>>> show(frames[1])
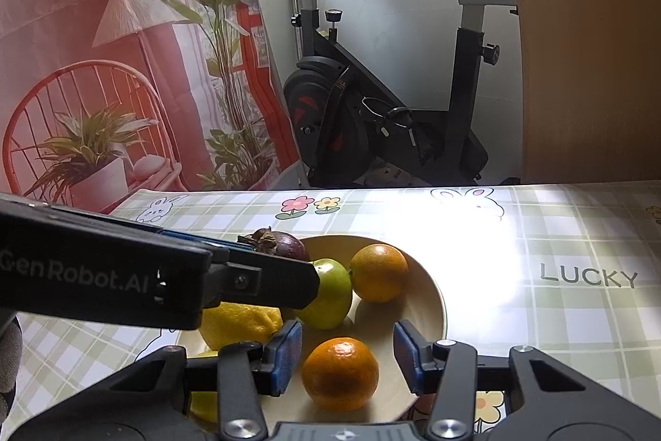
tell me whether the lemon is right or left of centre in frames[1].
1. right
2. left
2. left
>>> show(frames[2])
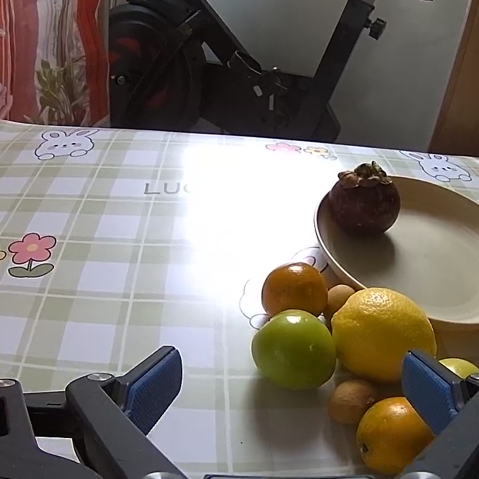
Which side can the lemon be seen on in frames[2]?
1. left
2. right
2. right
